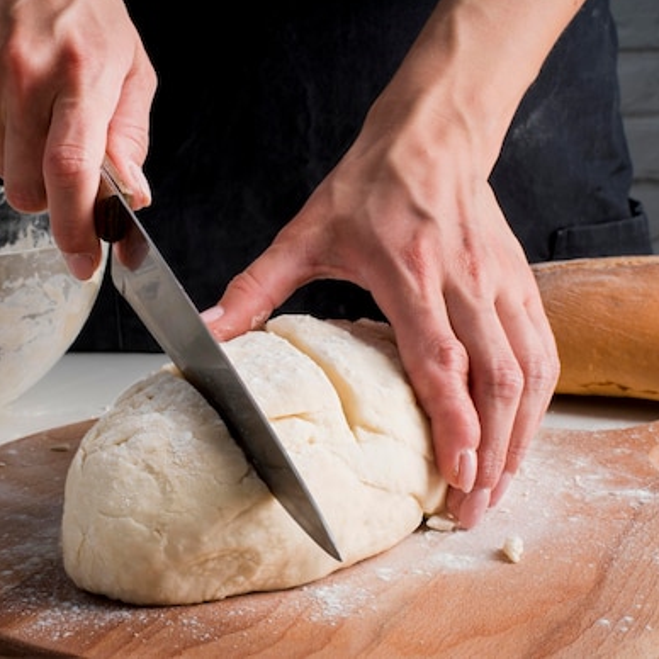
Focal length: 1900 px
(1) Estimate how far the kitchen knife at column 197, row 354 lies from the raw dough at column 211, row 493 in the physical scene. Answer in millimetres. Digits only.
Solution: 61
